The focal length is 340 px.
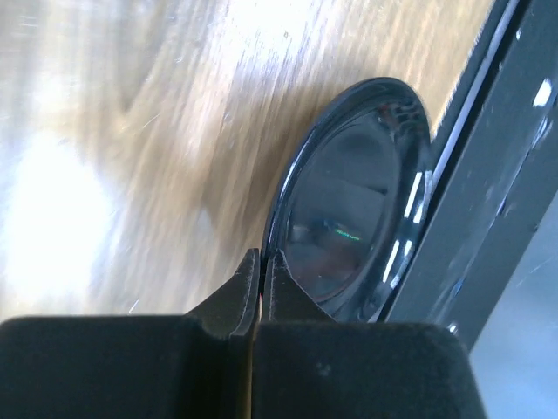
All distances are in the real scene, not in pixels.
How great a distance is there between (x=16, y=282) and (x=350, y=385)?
0.190 meters

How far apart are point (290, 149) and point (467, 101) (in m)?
0.135

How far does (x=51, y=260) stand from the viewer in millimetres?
166

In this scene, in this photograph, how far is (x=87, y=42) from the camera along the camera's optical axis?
142 mm

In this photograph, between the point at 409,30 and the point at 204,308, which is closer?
the point at 204,308

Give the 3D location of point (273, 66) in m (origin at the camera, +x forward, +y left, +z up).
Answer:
(0.173, 0.004, 0.075)

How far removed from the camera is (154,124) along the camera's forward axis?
0.162 m

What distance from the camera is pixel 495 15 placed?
0.215 m

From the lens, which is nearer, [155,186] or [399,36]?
[155,186]

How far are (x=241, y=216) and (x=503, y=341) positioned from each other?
32.4 cm

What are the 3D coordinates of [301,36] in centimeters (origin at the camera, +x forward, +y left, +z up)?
(17.3, -1.0, 9.0)

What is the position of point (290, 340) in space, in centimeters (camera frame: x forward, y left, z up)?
(3.2, -0.1, -1.2)

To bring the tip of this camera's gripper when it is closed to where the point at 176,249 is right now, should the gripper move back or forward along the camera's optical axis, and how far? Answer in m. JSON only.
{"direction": "forward", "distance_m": 0.038}

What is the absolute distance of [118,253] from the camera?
0.177 metres

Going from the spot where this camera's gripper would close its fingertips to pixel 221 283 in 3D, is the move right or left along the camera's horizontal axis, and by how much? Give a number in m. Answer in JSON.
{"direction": "left", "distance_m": 0.029}

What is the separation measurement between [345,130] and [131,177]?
0.108 m

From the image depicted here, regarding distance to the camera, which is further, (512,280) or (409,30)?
(512,280)

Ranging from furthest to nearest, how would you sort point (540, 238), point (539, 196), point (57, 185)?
point (540, 238), point (539, 196), point (57, 185)

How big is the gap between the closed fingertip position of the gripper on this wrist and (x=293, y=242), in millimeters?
22

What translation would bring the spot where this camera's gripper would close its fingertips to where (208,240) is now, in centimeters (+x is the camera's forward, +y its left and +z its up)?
(4.4, 3.5, 0.4)

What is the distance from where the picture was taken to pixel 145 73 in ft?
0.503

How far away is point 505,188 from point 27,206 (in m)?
0.318

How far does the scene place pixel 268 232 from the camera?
5.34 inches

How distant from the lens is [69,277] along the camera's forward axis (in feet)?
0.563

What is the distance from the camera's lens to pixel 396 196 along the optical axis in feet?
0.694

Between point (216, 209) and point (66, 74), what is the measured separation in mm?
91

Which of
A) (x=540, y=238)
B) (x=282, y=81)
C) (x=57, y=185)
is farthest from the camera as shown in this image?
(x=540, y=238)
